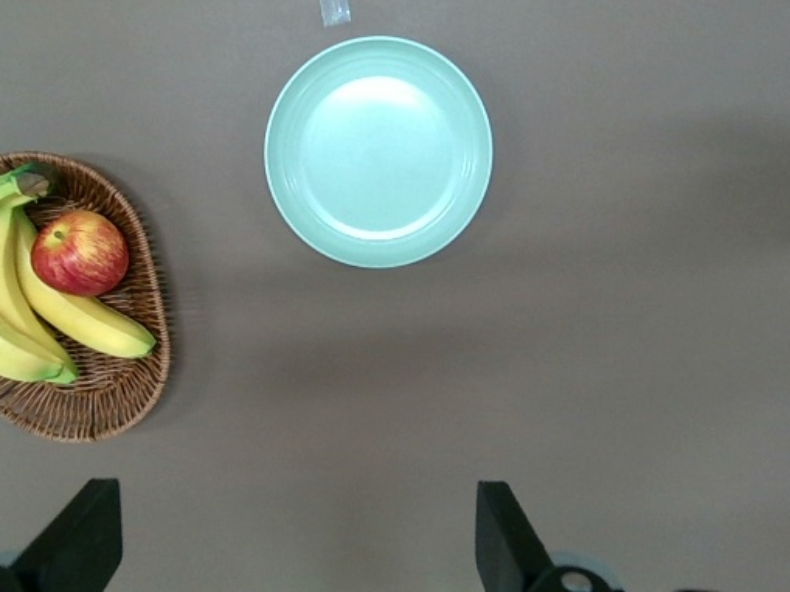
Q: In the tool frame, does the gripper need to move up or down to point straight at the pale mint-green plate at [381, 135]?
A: up
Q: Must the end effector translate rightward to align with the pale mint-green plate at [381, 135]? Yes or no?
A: yes
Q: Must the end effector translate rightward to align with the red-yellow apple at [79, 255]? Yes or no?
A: no
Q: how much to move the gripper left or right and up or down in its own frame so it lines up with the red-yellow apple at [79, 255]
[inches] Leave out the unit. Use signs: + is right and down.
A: [-8.1, -1.6]
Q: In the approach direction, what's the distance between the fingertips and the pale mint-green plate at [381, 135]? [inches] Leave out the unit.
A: 15.0
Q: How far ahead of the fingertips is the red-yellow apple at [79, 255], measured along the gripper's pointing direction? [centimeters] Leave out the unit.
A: 33.9
